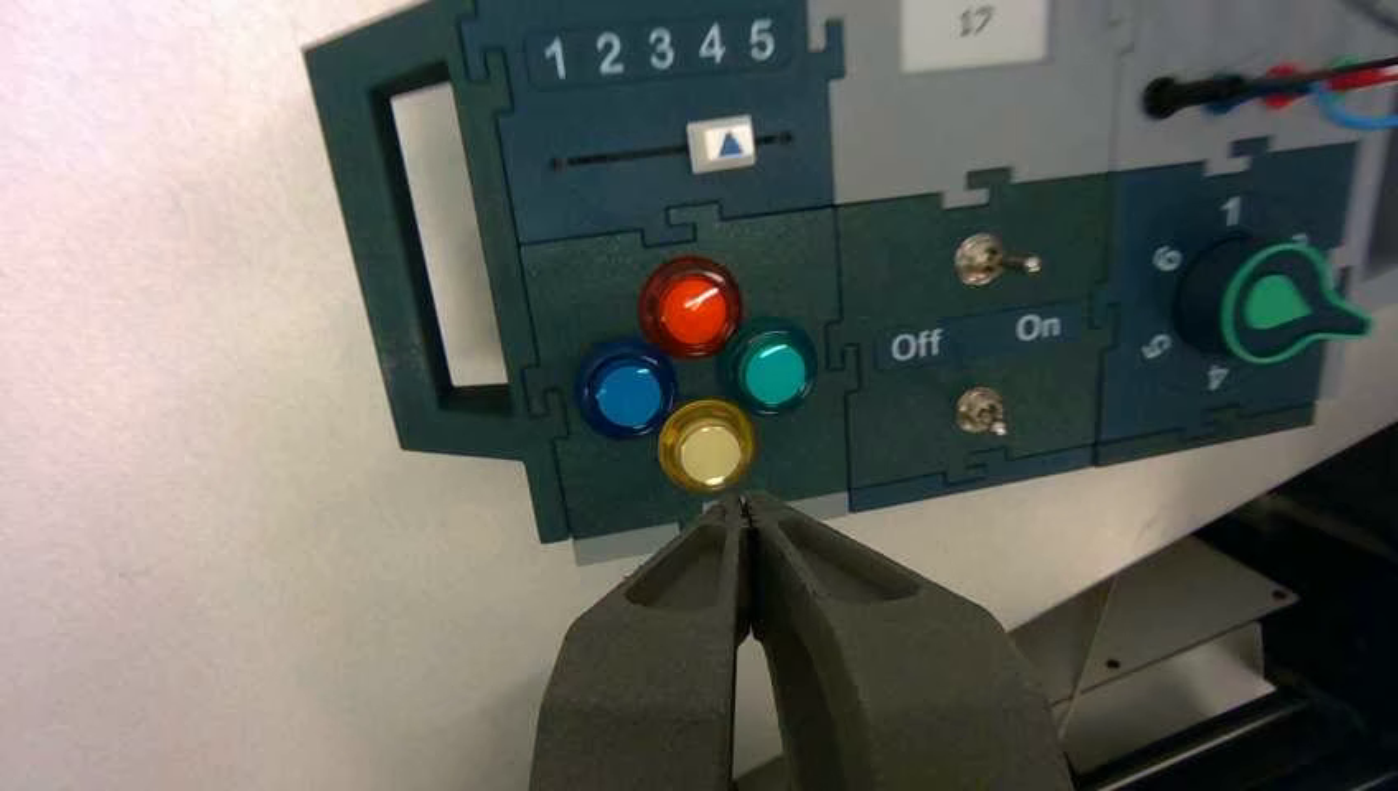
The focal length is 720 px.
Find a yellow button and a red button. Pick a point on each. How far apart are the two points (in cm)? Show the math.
Yellow button: pixel (706, 447), depth ≈ 23.1 cm
Red button: pixel (689, 307), depth ≈ 21.7 cm
Gap in the image plane ≈ 4.4 cm
Depth gap = 23.1 − 21.7 = 1.4 cm
Total distance = √(gap in the image plane² + depth gap²) = √(4.4² + 1.4²) = 4.6 cm
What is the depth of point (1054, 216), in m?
0.239
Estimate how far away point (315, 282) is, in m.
0.283
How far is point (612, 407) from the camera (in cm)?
22.1
